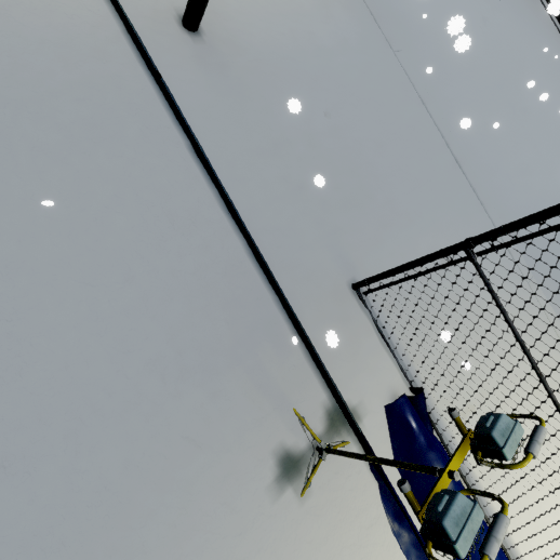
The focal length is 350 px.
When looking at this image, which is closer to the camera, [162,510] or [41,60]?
[162,510]

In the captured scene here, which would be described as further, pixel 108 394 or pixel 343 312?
pixel 343 312

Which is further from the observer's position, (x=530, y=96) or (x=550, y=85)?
(x=550, y=85)

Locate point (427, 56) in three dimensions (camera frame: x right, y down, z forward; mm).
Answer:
(3318, -5070, 8093)

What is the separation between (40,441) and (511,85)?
1362cm

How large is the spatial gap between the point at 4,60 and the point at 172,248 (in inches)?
88.4

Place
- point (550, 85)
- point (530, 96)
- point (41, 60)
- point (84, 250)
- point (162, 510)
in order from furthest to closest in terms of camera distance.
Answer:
1. point (550, 85)
2. point (530, 96)
3. point (41, 60)
4. point (84, 250)
5. point (162, 510)

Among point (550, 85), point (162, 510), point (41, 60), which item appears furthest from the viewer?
point (550, 85)

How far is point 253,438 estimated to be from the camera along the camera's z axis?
3.22m

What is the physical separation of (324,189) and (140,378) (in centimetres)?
315

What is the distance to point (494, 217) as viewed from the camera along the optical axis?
22.2 feet

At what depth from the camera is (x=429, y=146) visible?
635 centimetres

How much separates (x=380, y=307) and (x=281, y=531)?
2632 millimetres

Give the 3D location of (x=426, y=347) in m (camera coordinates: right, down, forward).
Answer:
(1.90, 0.89, 4.68)

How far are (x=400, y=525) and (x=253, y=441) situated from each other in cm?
199

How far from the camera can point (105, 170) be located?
10.5 feet

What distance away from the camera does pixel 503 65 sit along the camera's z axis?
10726mm

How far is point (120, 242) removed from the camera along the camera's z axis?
3.07 m

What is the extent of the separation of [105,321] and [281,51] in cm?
439

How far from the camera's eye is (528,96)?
1107 cm

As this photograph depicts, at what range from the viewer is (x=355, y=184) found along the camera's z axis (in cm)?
489

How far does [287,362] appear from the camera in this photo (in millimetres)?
3652

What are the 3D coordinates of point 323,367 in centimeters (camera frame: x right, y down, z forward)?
(47, 97, 389)
